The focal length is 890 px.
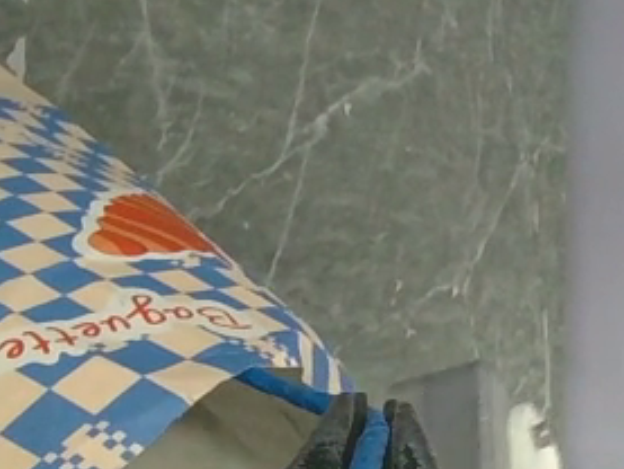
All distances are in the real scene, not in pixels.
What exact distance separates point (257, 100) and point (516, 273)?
1.151 ft

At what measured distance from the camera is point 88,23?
54.6 cm

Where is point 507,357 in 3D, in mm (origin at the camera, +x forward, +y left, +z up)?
(831, -189, -118)

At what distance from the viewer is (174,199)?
0.578 meters

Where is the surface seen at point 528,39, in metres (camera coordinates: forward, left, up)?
(0.896, -0.221, 0.198)

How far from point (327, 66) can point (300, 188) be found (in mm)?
100

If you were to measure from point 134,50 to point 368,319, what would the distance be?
0.268m

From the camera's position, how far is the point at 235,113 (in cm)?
61.8

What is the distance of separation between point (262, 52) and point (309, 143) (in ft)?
0.238

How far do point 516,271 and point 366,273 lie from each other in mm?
223

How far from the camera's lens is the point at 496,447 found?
0.167 metres

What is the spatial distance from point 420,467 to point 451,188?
0.693 meters

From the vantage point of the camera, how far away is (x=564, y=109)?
3.088 ft

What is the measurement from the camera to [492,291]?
2.689ft

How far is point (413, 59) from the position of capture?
760 millimetres

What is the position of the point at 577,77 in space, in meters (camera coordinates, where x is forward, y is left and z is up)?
(0.988, -0.301, 0.177)

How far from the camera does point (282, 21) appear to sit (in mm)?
656

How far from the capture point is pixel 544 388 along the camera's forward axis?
87.8 cm
